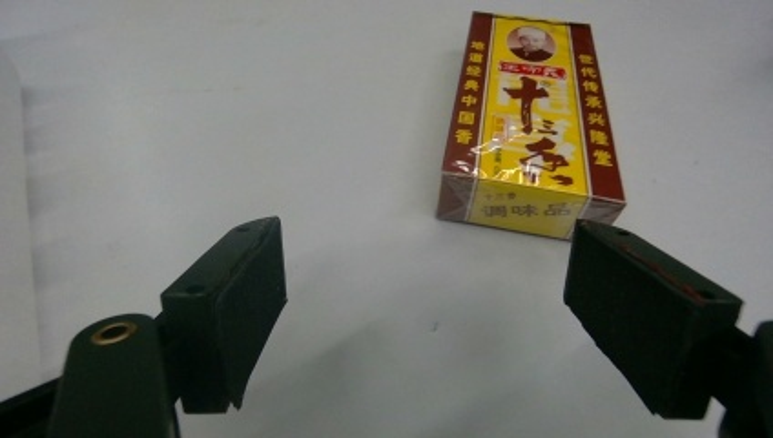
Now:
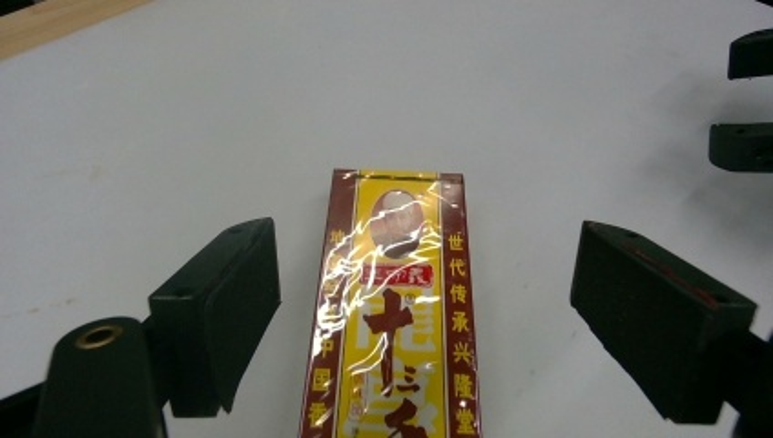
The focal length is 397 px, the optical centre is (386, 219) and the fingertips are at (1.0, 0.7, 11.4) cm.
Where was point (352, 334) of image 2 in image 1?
[493, 96]
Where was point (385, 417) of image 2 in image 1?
[526, 145]
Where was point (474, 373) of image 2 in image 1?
[610, 131]
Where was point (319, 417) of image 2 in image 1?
[465, 137]
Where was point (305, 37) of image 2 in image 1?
out of view
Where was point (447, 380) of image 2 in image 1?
[583, 132]
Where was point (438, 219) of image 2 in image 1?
[568, 45]
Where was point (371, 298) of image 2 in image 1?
[509, 79]
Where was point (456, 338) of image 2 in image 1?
[590, 110]
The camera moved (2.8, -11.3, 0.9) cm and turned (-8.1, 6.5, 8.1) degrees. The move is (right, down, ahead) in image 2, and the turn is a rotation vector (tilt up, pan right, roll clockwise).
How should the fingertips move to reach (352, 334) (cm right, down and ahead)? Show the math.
Same point in image 1: (493, 96)
Lens distortion: small
With the camera's turn undone = (493, 96) rotated by (8.1, -6.5, -8.1) degrees = (428, 23)
Disparity in y = 23 − 334 = -311 px
Pixels from centre = 23 − 219 = -196 px
Depth = (focal length × move down − pixels from centre × move ahead) / disparity = (397 × (-11.3) − (-196) × 0.9) / (-311) = (-4486.1 − (-176.4)) / (-311) = -4309.7 / (-311) = 13.9 cm
Right of the camera = (x − centre x) × depth / focal length = (352 − 386) × 13.9 / 397 = -1.2 cm
Down from the camera = (y − centre y) × depth / focal length = (334 − 219) × 13.9 / 397 = 4.0 cm
Offset = (right, down, depth) − fingertips = (-1.2, 4.0, 13.9) − (1.0, 0.7, 11.4) = (-2.2, 3.3, 2.5) cm
Between the fingers? no
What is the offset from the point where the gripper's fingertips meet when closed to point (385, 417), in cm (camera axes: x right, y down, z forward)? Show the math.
Same point in image 1: (526, 145)
Lens distortion: small
With the camera's turn undone = (526, 145) rotated by (8.1, -6.5, -8.1) degrees = (466, 72)
Disparity in y = 72 − 417 = -345 px
Pixels from centre = 72 − 219 = -147 px
Depth = (focal length × move down − pixels from centre × move ahead) / disparity = (397 × (-11.3) − (-147) × 0.9) / (-345) = (-4486.1 − (-132.3)) / (-345) = -4353.8 / (-345) = 12.6 cm
Right of the camera = (x − centre x) × depth / focal length = (385 − 386) × 12.6 / 397 = 0.0 cm
Down from the camera = (y − centre y) × depth / focal length = (417 − 219) × 12.6 / 397 = 6.3 cm
Offset = (right, down, depth) − fingertips = (0.0, 6.3, 12.6) − (1.0, 0.7, 11.4) = (-1.0, 5.6, 1.2) cm
Between the fingers? no
